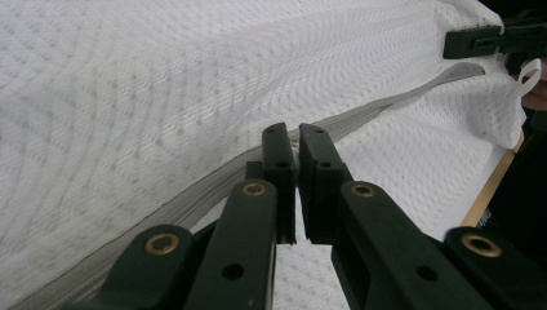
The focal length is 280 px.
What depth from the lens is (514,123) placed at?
23.2 cm

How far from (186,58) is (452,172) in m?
0.204

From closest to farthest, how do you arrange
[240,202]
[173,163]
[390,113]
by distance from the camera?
[240,202], [173,163], [390,113]

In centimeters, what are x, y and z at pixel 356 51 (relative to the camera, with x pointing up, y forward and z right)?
(7.6, 20.3, 6.1)

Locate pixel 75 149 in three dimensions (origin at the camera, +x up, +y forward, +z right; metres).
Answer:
(0.002, 0.087, -0.062)

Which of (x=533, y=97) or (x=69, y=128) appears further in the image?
(x=533, y=97)

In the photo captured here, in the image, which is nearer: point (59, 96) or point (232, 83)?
point (59, 96)

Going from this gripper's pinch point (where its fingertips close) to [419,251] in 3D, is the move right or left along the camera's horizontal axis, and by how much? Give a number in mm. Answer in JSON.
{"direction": "right", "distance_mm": 24}

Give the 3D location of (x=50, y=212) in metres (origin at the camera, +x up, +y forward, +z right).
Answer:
(-0.016, 0.080, -0.064)

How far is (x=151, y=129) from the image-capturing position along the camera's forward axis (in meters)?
0.106

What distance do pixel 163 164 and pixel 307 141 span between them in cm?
5.1

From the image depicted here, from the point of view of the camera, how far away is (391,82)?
0.207m

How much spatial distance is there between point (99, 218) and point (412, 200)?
17.6cm

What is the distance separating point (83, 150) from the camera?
0.290ft

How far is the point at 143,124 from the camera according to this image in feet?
0.356

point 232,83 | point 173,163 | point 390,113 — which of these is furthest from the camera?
point 390,113

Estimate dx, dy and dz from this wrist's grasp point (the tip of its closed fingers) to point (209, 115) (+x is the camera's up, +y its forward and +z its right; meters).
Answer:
(0.012, 0.008, -0.031)

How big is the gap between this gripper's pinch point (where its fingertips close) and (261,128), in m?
0.030

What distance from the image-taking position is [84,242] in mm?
82

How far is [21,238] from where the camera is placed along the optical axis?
75 mm

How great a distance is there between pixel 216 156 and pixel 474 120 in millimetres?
239

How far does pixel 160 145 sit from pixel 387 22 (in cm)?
21.8

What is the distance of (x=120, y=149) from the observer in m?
0.093

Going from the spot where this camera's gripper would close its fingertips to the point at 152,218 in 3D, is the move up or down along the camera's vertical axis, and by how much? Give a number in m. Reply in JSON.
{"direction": "down", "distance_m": 0.026}

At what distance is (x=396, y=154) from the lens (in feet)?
0.621

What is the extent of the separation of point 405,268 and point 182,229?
1.87 inches

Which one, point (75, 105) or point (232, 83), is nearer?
point (75, 105)
